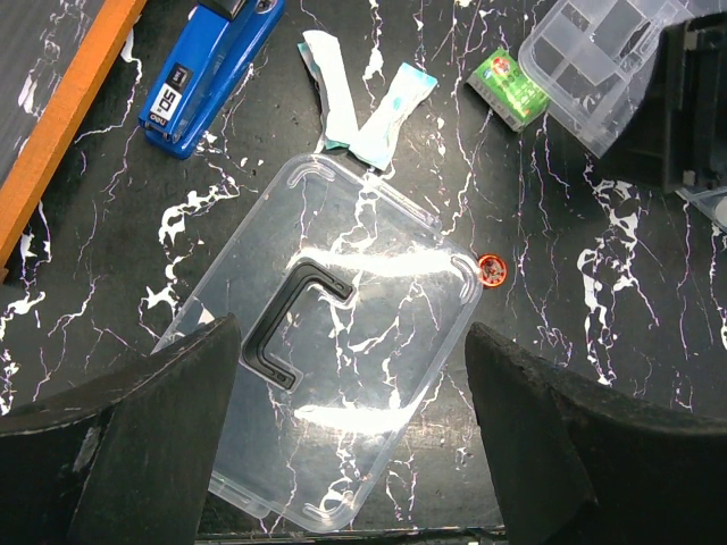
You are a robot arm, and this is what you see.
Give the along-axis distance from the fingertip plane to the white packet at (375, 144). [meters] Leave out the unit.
0.203
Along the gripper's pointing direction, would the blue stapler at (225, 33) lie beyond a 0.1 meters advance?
yes
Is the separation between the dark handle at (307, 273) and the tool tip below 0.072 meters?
no
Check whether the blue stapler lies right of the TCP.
no
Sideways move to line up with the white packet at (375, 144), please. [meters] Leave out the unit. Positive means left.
-0.015
